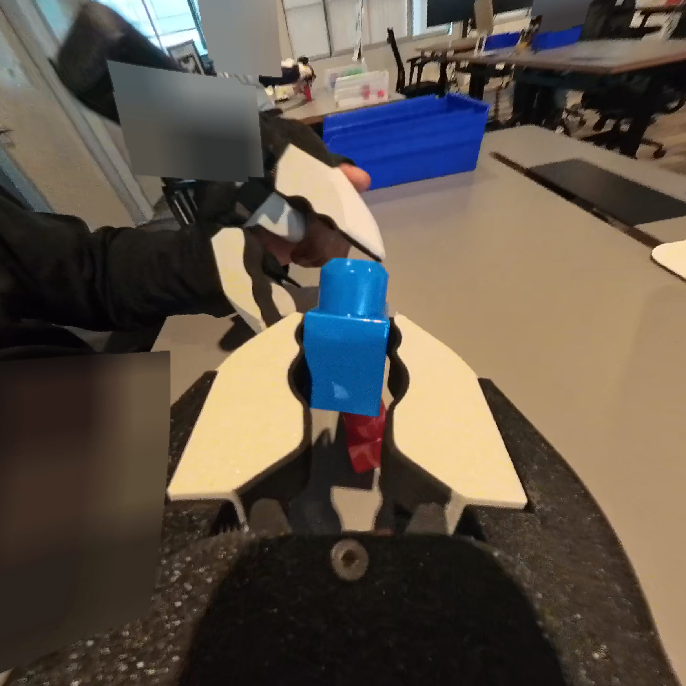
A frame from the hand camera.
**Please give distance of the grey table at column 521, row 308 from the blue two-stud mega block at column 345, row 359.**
274mm

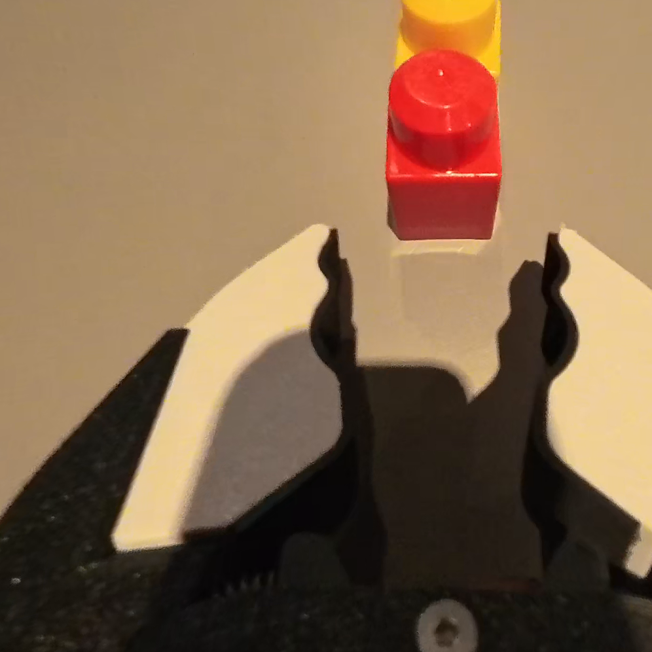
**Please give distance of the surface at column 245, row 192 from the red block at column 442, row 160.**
83mm

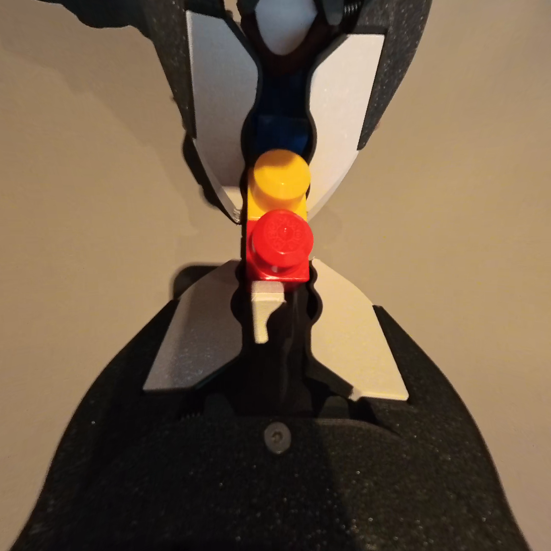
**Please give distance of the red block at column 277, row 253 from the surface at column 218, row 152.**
63mm

